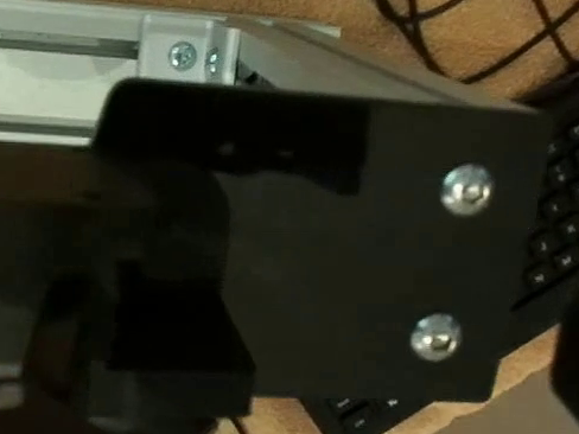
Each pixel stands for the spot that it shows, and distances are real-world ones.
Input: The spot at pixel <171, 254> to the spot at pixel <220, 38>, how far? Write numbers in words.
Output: Twenty-one centimetres
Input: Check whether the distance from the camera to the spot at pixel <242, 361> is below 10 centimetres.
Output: Nope
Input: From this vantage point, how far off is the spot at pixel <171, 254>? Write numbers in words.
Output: Twenty-one centimetres
